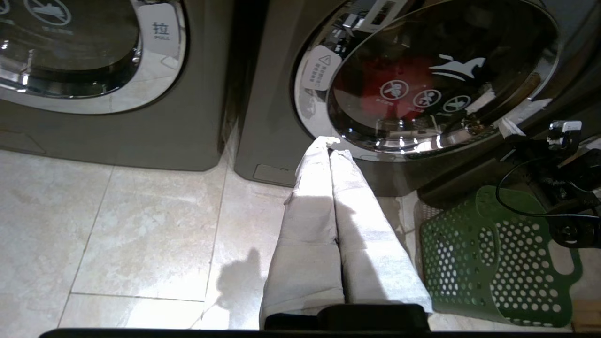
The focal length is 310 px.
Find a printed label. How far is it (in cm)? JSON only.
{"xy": [324, 61], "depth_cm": 54.0}
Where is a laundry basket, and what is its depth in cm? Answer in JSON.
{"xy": [516, 294], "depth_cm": 98.2}
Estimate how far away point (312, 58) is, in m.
0.54
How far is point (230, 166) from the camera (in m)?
1.07
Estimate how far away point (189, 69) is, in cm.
58.7
